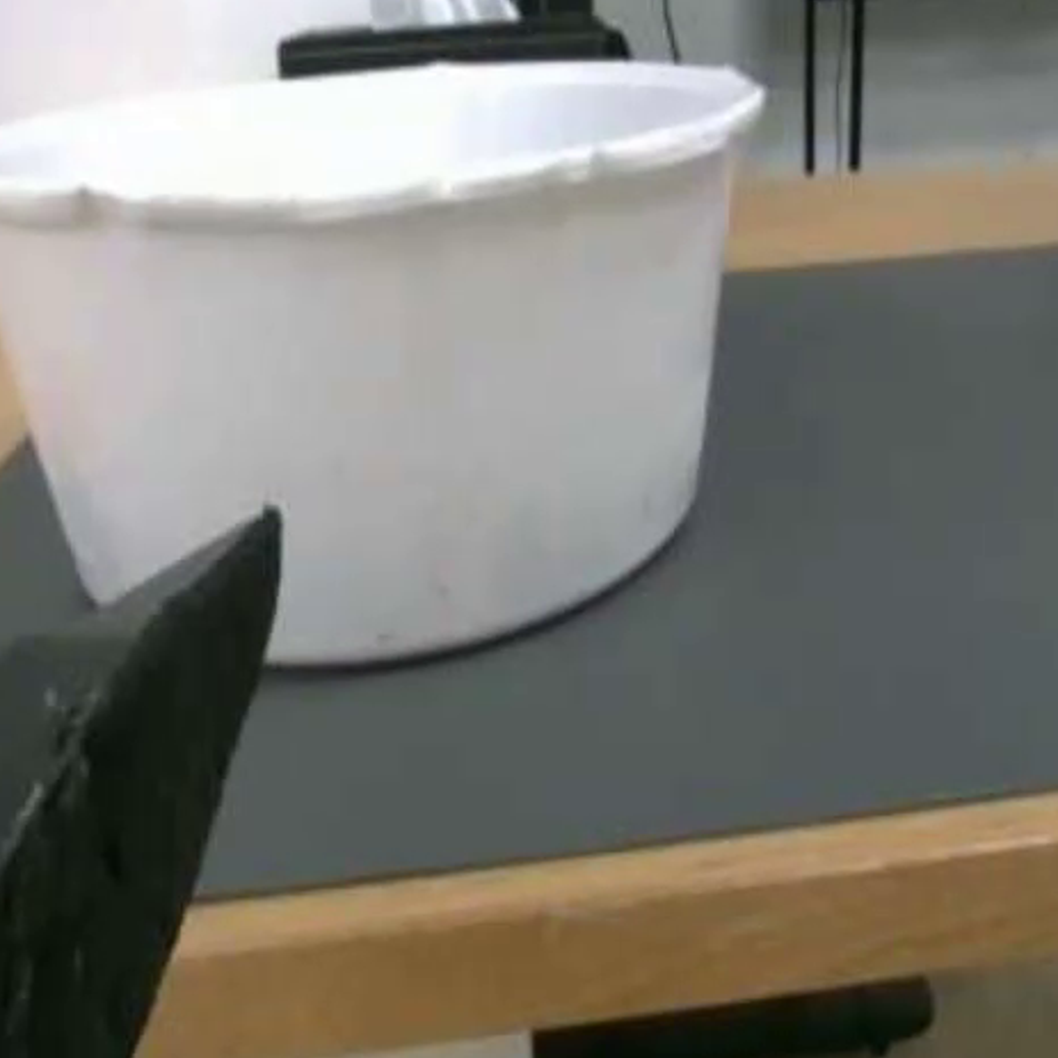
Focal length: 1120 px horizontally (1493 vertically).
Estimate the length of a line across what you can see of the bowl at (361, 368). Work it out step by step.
Physical span ≈ 18.5 cm
Opposite edges: (22, 401), (713, 334)
Span in the image = √((713 − 22)² + (401 − 334)²) = 694 px
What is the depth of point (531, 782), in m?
0.26
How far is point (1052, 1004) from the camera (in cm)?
130.0
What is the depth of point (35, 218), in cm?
24.9
